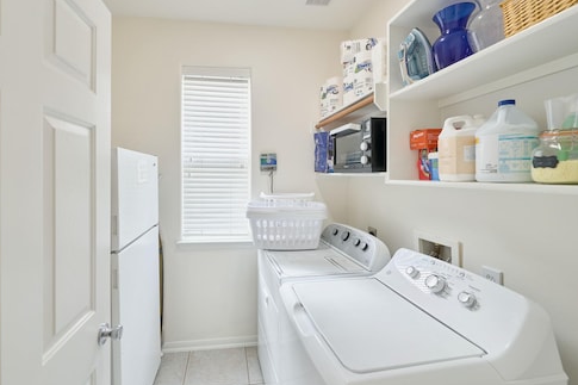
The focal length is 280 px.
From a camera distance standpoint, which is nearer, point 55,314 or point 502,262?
point 55,314

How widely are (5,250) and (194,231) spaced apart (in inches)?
74.2

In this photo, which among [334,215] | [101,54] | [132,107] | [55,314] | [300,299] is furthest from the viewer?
[334,215]

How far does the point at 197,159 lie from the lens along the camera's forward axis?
2.29 metres

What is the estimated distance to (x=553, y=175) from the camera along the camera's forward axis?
30.7 inches

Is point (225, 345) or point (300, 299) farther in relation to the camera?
point (225, 345)

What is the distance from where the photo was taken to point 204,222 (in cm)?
235

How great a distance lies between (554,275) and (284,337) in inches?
40.3

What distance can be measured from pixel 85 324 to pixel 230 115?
1867 millimetres

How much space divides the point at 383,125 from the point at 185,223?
66.4 inches

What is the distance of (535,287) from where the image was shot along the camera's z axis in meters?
1.15

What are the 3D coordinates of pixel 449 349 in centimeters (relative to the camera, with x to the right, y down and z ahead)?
(46, 46, 92)

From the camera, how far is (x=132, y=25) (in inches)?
82.0

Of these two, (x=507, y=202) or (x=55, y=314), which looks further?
(x=507, y=202)

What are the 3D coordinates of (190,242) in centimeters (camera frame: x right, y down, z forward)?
(-83, 41, 227)

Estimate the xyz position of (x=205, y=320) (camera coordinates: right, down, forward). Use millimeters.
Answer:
(-707, 1046, 2338)

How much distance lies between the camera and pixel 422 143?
1290 millimetres

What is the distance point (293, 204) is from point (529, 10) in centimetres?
167

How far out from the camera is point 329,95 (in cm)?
210

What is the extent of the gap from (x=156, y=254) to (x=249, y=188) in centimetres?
89

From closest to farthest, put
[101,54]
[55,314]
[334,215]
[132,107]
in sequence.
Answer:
[55,314], [101,54], [132,107], [334,215]

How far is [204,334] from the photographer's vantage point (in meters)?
2.34

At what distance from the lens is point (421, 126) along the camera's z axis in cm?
141
